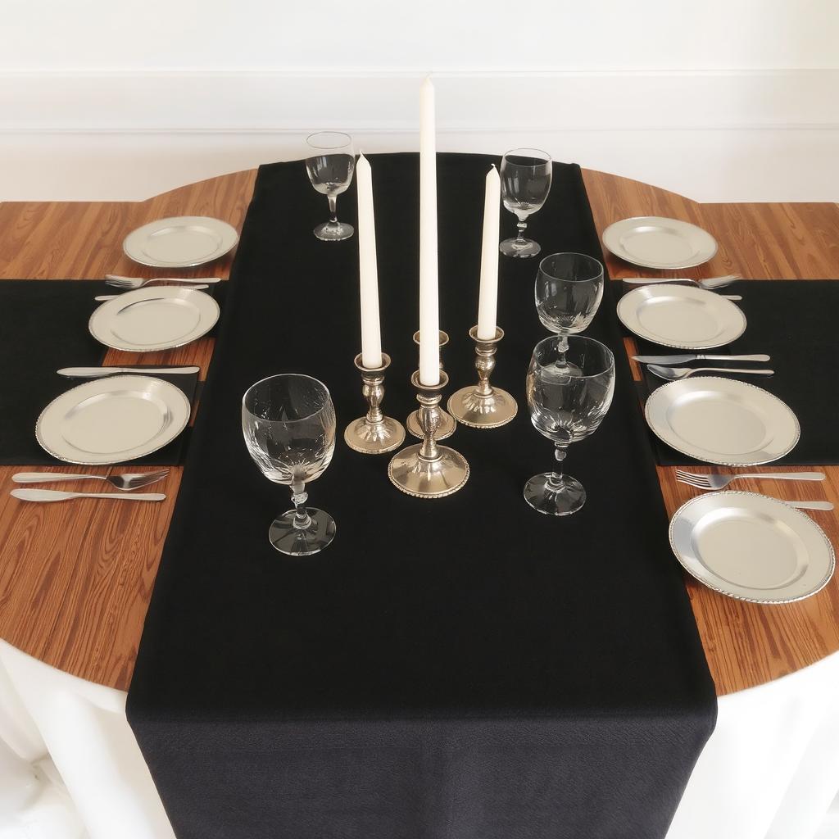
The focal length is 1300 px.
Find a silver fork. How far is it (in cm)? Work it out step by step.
Location: (111, 479)
Endpoints: (11, 478), (161, 479)
Apparent span = √((161 − 11)² + (479 − 478)²) = 150 px
True span ≈ 17.4 cm
Depth = focal length × true span ÷ apparent span = 1300 × 17.4 ÷ 150 = 150.8 cm
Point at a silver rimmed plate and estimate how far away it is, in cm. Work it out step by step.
Location: (752, 546)
Endpoints: (671, 524), (832, 569)
Apparent span = √((832 − 671)² + (569 − 524)²) = 167 px
True span ≈ 18.0 cm
Depth = focal length × true span ÷ apparent span = 1300 × 18.0 ÷ 167 = 140.1 cm
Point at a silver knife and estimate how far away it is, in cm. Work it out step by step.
Location: (68, 496)
Endpoints: (9, 494), (165, 496)
Apparent span = √((165 − 9)² + (496 − 494)²) = 156 px
True span ≈ 18.0 cm
Depth = focal length × true span ÷ apparent span = 1300 × 18.0 ÷ 156 = 150.0 cm
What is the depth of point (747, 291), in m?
1.856
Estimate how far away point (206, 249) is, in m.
1.969
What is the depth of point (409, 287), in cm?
187.7
